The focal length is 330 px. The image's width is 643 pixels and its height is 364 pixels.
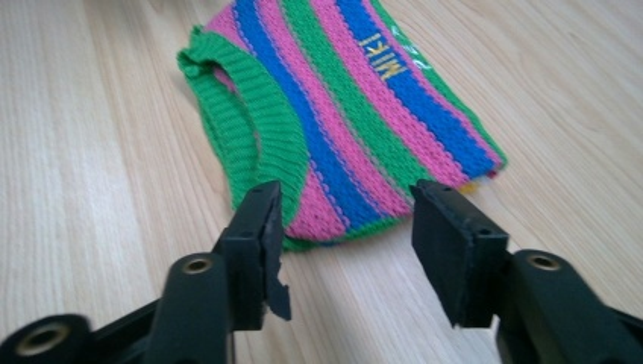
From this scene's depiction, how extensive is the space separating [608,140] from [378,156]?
169 mm

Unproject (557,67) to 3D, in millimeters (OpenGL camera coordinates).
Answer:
(175, 85, -242)

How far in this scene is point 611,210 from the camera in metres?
0.19

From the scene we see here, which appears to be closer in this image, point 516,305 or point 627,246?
point 516,305

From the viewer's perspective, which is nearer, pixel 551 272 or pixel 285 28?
pixel 551 272

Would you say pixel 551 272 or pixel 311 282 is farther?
pixel 311 282

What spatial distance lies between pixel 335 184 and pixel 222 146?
6.2 cm

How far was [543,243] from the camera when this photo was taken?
17.1 cm

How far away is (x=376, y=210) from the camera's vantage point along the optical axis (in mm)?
152

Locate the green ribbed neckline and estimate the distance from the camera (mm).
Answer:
[250,128], 172 mm

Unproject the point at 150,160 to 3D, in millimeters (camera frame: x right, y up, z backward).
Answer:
(-85, 11, -164)

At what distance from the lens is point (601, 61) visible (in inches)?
9.96

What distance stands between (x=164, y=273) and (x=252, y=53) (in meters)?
0.13

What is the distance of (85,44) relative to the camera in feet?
0.63

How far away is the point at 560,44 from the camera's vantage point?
10.09 inches

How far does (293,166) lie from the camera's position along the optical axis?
0.526 ft

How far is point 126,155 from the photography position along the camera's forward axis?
163 millimetres

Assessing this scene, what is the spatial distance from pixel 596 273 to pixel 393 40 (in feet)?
0.53
